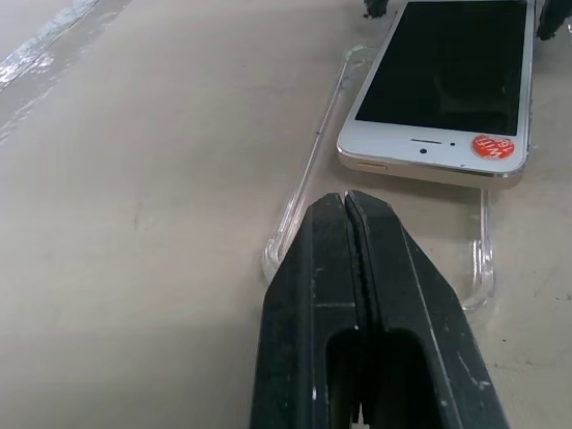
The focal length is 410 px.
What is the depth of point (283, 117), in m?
0.163
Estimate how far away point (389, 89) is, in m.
0.144
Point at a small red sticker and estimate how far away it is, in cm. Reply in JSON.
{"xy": [490, 147], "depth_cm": 11.6}
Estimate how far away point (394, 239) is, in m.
0.073
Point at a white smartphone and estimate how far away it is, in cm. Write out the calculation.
Pixel: (439, 114)
Endpoints: (371, 68), (530, 91)
Apparent size = sqrt((530 - 371)^2 + (91 - 68)^2) = 161 px
Physical size: about 5.4 cm
Distance from the camera = focal length * physical size / apparent size = 410 * 5.4 / 161 = 13.8 cm
